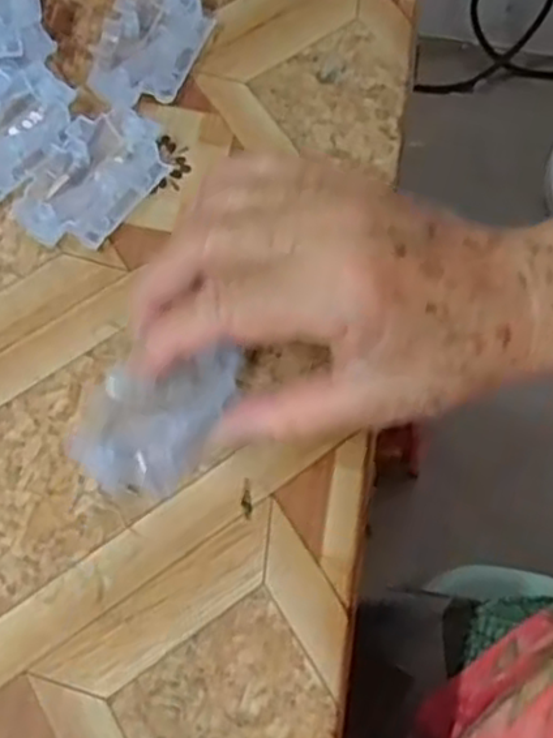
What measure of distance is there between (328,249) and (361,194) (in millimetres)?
32

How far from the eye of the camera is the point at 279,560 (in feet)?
0.989

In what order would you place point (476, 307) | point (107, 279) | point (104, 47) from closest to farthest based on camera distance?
point (476, 307) < point (107, 279) < point (104, 47)

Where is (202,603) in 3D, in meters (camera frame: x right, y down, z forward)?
(-0.026, 0.080, 0.294)

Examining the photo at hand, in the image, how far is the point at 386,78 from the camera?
39.6 centimetres

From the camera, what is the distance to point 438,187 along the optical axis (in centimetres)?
140.2

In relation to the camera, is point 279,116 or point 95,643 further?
point 279,116

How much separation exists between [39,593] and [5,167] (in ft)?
0.580

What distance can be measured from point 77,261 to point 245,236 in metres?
0.094

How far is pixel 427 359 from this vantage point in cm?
28.2

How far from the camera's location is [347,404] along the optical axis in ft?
0.963

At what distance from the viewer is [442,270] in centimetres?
28.0

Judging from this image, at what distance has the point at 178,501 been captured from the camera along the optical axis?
307 millimetres

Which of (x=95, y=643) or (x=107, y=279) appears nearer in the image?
(x=95, y=643)

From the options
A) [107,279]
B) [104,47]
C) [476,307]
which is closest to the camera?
[476,307]

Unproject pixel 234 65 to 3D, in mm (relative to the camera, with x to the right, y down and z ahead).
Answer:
(-20, -138, 391)

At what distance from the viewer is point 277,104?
0.386 m

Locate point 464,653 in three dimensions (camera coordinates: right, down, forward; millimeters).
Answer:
(93, 144, 450)

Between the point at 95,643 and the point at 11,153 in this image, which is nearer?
the point at 95,643

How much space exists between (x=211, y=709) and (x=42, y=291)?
17.0 cm

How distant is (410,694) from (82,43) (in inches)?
13.76

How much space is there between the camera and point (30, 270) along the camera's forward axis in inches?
13.38

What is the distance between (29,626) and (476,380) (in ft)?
0.559
